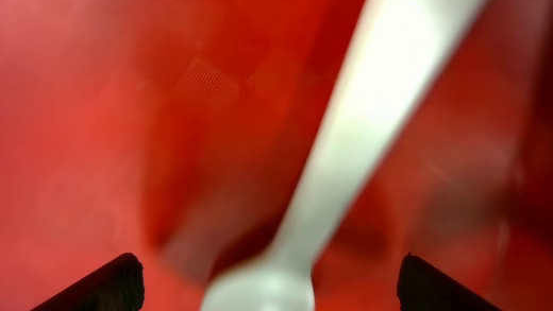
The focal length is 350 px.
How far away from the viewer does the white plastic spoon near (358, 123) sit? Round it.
~7 centimetres
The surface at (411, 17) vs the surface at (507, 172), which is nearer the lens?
The surface at (411, 17)
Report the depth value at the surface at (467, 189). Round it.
~9 centimetres
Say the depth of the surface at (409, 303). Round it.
~9 centimetres
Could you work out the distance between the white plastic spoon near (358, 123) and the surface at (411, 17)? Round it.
~2 centimetres
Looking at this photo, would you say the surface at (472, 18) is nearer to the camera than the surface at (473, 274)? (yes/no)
Yes
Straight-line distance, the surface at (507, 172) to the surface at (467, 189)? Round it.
~1 centimetre
